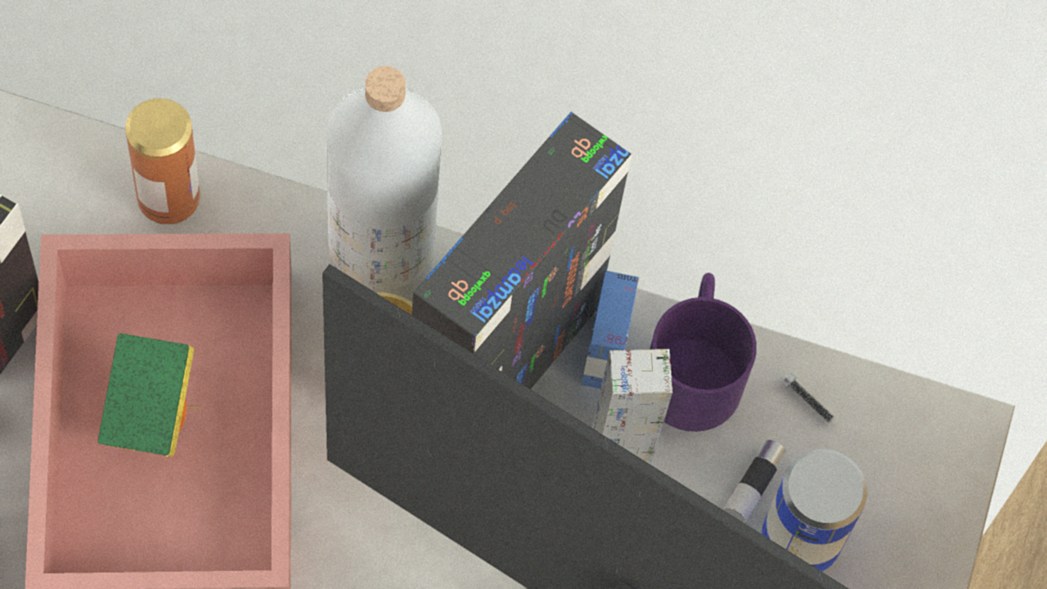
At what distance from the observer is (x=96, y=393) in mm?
2142

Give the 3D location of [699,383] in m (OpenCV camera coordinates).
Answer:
(0.146, 0.074, 2.177)

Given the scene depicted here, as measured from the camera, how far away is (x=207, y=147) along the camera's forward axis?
9.742 feet

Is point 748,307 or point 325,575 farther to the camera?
point 748,307

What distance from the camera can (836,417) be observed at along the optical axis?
85.66 inches

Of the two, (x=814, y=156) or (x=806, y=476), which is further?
(x=814, y=156)

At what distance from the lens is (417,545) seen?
6.918 feet

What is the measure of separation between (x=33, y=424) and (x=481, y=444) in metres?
0.460

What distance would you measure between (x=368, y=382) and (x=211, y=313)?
41.8 cm

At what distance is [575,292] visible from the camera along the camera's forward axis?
208.2cm

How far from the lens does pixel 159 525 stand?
6.887ft

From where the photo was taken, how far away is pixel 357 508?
211.8 cm

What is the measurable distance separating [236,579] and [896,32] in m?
1.367

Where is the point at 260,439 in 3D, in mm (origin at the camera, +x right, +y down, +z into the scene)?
(-214, 118, 2134)

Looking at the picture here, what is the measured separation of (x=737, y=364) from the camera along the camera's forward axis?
217.6 centimetres

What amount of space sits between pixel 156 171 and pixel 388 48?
0.948m

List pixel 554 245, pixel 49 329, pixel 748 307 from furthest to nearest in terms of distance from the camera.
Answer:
1. pixel 748 307
2. pixel 49 329
3. pixel 554 245
